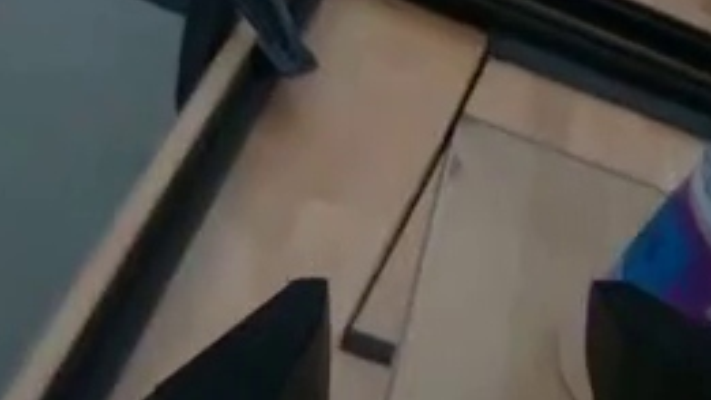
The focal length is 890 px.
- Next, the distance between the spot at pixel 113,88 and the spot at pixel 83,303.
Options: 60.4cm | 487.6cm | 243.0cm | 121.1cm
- 121.1cm
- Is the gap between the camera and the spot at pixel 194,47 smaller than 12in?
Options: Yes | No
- No
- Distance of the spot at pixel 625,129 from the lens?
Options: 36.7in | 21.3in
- 21.3in
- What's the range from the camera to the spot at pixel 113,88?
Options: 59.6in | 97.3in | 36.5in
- 59.6in
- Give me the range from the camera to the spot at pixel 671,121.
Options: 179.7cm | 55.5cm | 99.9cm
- 55.5cm
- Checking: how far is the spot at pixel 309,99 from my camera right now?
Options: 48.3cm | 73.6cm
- 48.3cm
